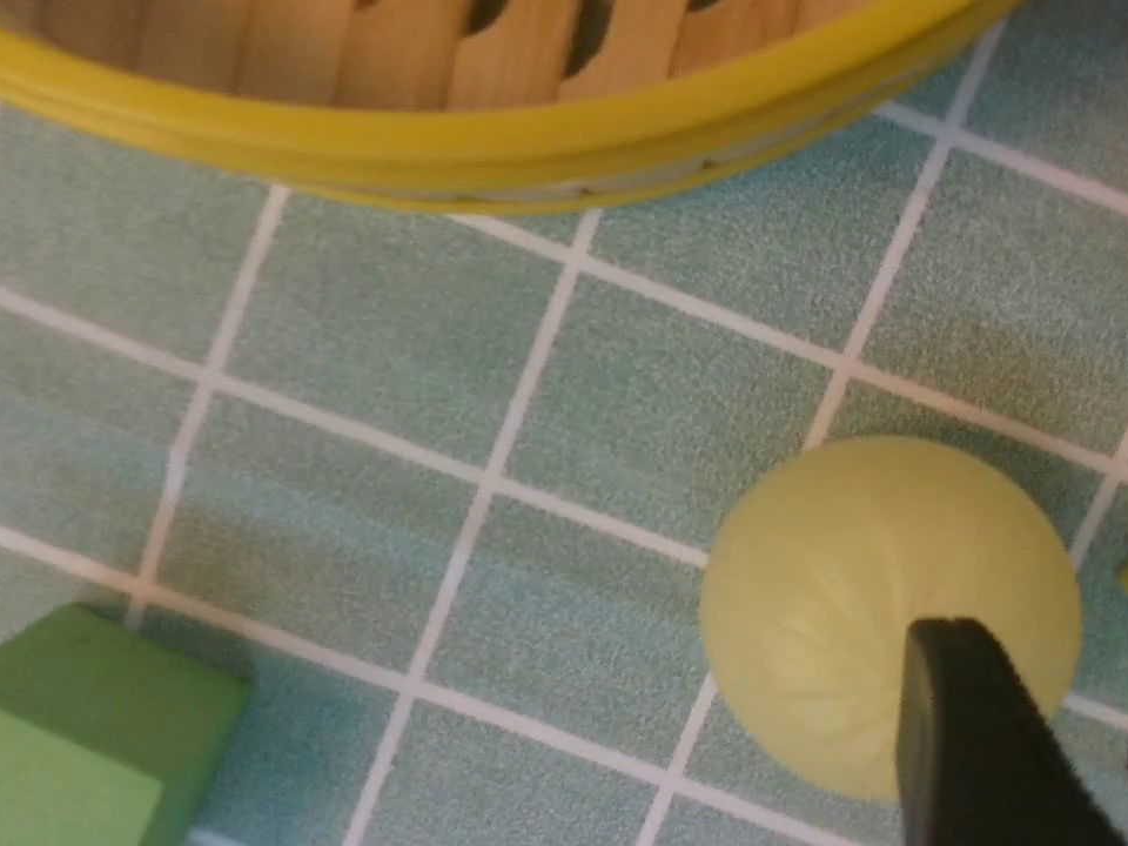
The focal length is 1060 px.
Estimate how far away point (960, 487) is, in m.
0.151
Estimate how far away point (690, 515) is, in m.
0.183
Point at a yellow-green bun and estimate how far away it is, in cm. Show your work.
Location: (885, 532)
Endpoints: (721, 692), (1047, 520)
Span in pixels = √((1047 - 721)² + (692 - 520)²) = 369 px
Actual span ≈ 5.4 cm
Distance = focal length · actual span / span in pixels = 1060 · 5.4 / 369 = 15.5 cm
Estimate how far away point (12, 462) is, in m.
0.184
